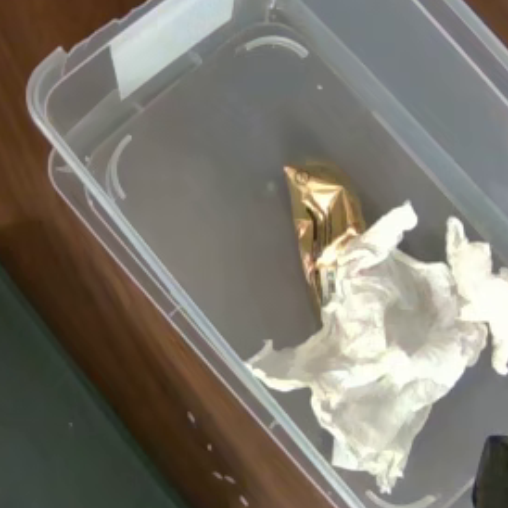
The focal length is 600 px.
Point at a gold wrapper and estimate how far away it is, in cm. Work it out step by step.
Pixel: (325, 203)
Edge pixels: (297, 239), (364, 225)
Apparent size = sqrt((364 - 297)**2 + (239 - 225)**2) = 68 px
Actual size ~ 3.9 cm
Depth = focal length * actual size / apparent size = 600 * 3.9 / 68 = 34.4 cm
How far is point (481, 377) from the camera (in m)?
0.35
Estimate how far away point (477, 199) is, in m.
0.36
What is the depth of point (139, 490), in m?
0.33
